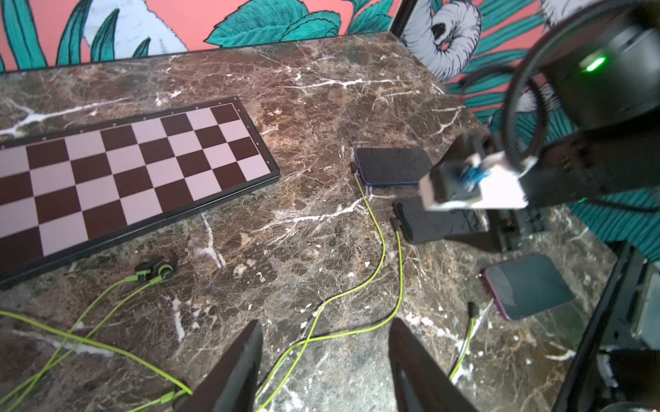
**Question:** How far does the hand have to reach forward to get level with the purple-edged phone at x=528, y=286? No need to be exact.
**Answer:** Roughly 19 cm

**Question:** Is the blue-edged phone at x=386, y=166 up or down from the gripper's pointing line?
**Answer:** Down

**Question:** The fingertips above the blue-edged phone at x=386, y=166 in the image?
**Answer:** No

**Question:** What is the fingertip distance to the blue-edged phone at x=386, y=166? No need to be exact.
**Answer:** Roughly 33 cm

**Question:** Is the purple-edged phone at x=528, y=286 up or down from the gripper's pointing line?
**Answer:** Down

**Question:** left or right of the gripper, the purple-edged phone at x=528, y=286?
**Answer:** Right

